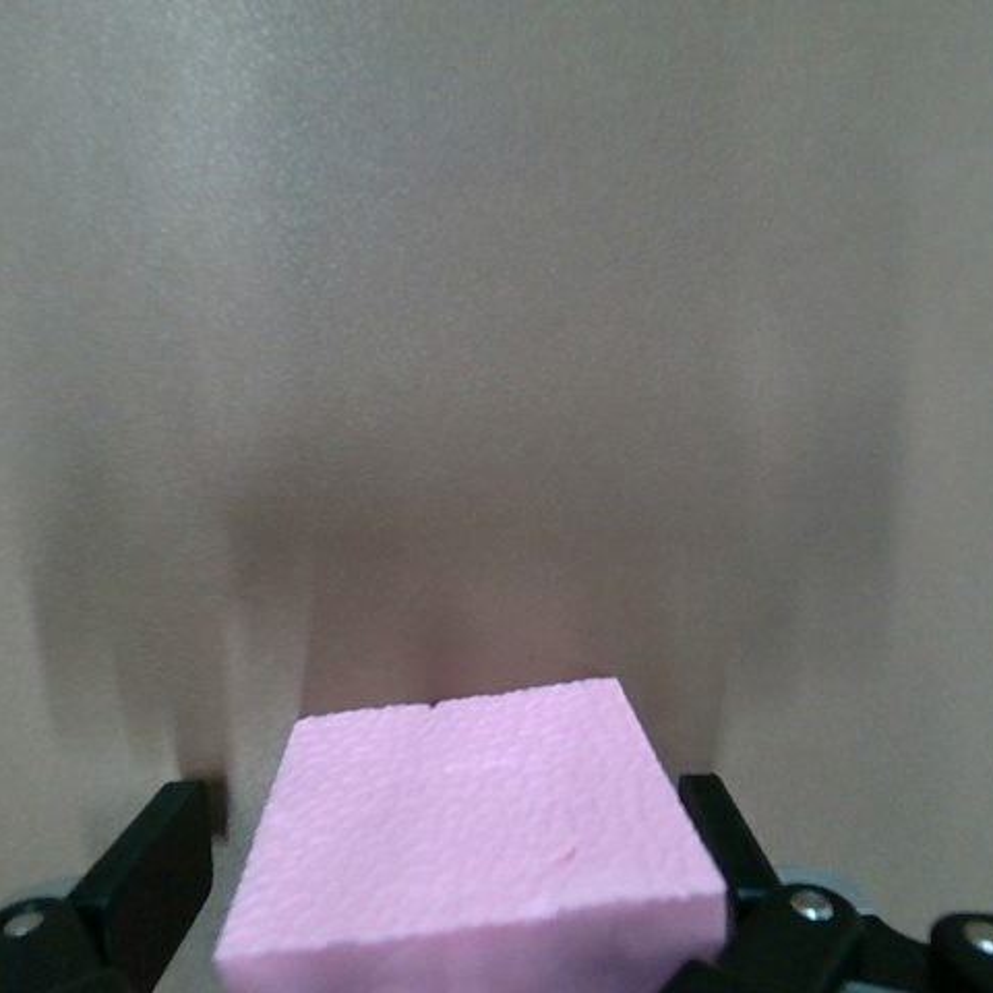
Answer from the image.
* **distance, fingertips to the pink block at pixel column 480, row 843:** 6 cm
